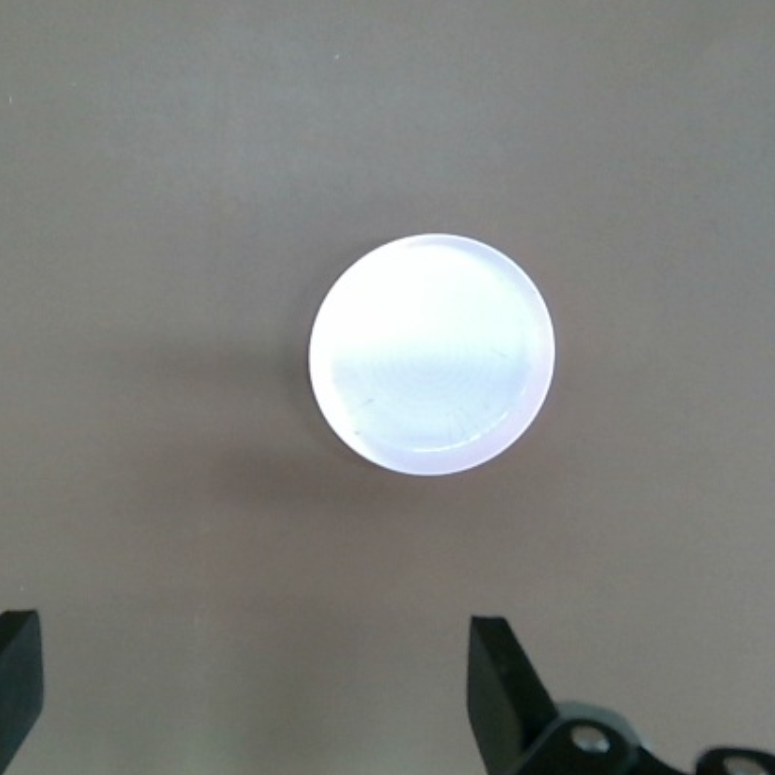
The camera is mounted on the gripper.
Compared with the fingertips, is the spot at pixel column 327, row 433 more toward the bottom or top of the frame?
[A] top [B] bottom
[A]
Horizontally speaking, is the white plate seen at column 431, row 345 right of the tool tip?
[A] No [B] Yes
[B]
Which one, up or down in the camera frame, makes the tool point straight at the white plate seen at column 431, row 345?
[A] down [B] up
[B]
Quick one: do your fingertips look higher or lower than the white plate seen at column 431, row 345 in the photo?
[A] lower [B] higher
[A]
